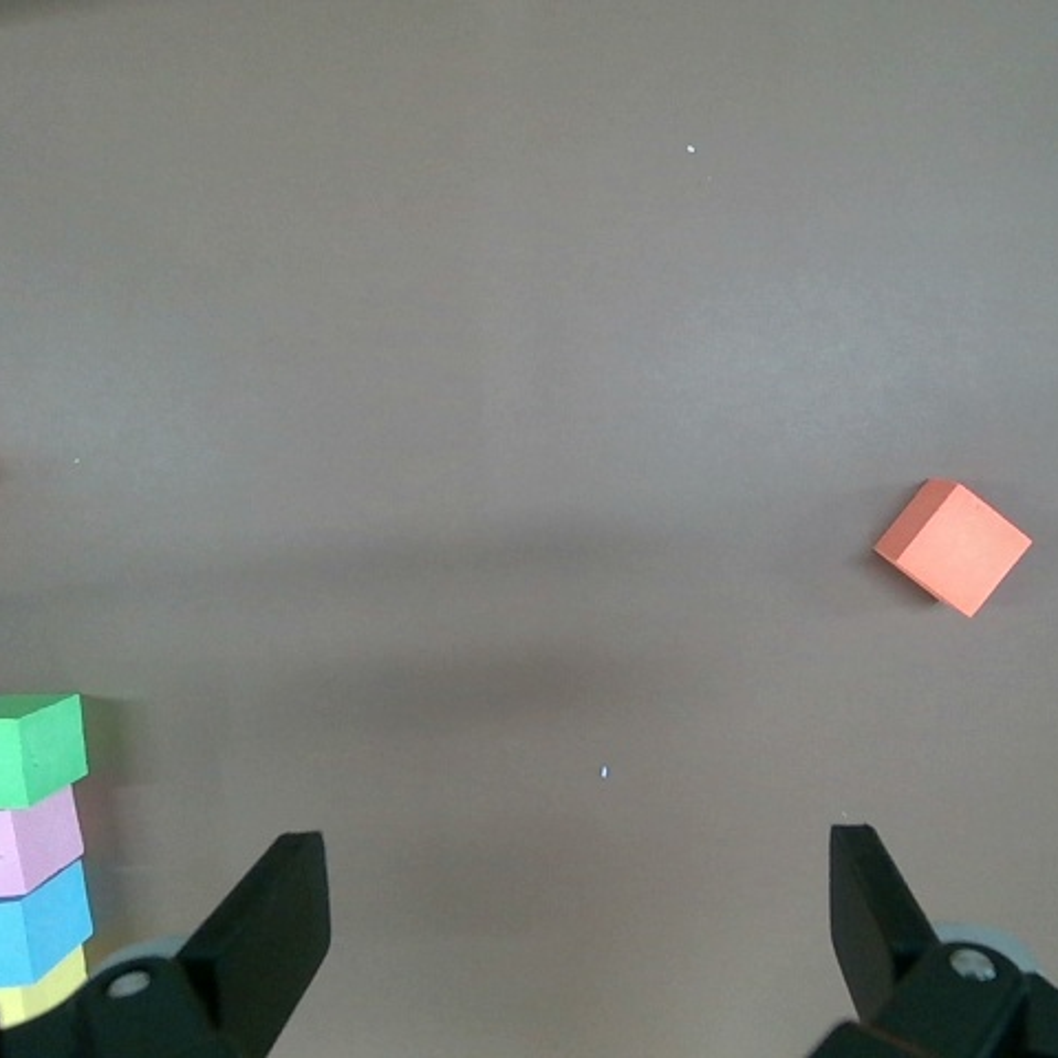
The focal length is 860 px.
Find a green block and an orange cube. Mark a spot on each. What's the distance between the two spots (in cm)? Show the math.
Green block: at (9, 750), depth: about 55.9 cm
Orange cube: at (946, 541), depth: about 52.7 cm
Difference in the image plane: about 62.2 cm
Depth difference = 55.9 - 52.7 = 3.2 cm
Straight-line distance = sqrt(difference in the image plane^2 + depth difference^2) = sqrt(62.2^2 + 3.2^2) = 62.3 cm
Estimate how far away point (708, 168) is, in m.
0.562
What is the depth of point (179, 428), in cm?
59.1
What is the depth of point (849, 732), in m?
0.599
